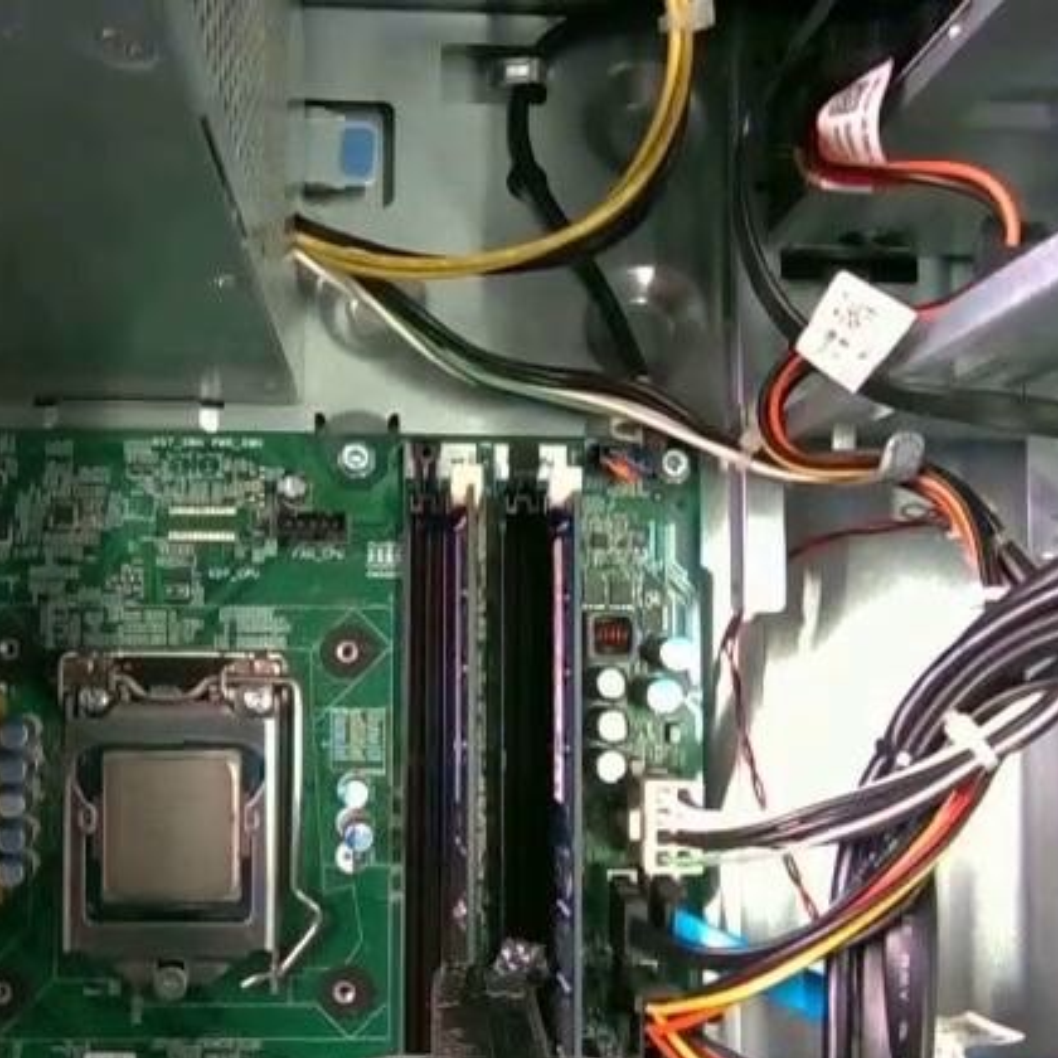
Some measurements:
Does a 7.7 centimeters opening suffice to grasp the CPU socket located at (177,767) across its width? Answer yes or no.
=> Yes
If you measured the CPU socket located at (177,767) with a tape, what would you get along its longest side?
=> 6.7 centimeters
